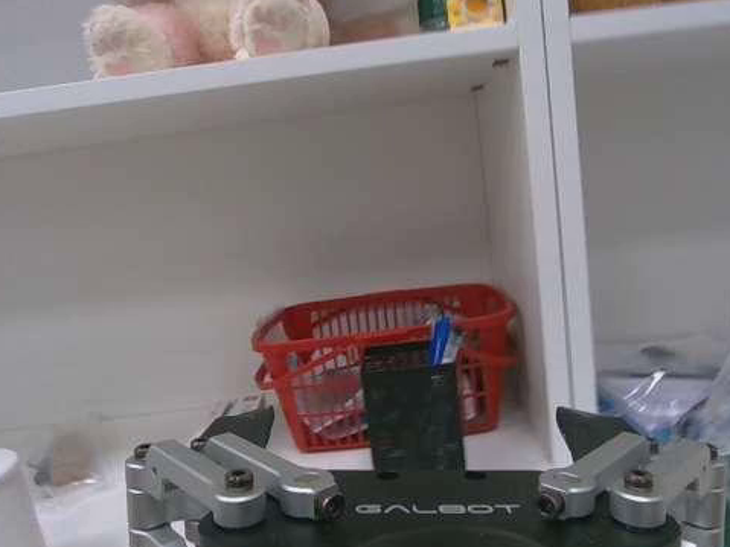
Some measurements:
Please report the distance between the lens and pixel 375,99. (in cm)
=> Its depth is about 61.0 cm.
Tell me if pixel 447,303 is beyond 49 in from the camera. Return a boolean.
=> false
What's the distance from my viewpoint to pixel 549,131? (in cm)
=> Estimated at 43.6 cm.
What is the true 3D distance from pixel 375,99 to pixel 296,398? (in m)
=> Around 0.307 m.
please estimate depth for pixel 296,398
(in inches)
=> The camera is 21.5 in from pixel 296,398.
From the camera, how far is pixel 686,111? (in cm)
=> Its depth is about 65.1 cm.
